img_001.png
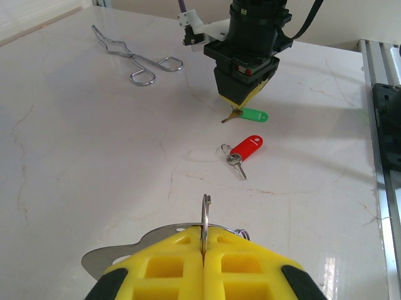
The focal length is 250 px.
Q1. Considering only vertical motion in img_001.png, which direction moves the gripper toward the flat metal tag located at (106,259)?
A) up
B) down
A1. B

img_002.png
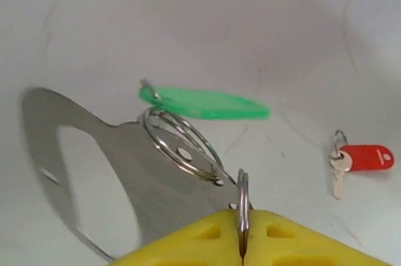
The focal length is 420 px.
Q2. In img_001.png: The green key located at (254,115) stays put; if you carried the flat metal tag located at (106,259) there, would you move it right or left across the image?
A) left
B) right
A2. B

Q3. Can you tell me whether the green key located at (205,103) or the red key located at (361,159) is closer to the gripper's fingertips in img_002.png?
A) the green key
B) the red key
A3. A

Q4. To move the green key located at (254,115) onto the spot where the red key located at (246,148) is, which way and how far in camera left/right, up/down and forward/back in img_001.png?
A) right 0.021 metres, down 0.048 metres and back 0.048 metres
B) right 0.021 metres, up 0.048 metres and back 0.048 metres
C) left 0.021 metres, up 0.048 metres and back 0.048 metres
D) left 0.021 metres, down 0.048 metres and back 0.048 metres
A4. D

